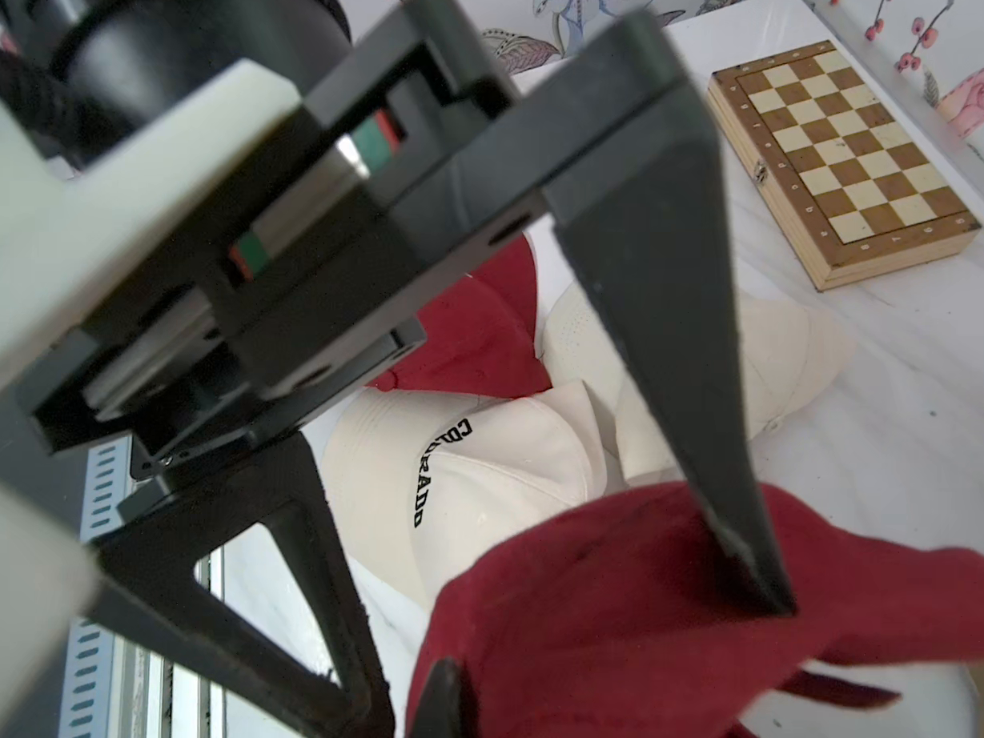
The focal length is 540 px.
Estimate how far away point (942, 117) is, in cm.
52.8
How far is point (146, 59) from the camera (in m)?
0.080
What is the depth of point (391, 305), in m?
0.071
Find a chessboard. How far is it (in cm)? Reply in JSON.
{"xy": [867, 210], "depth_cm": 44.0}
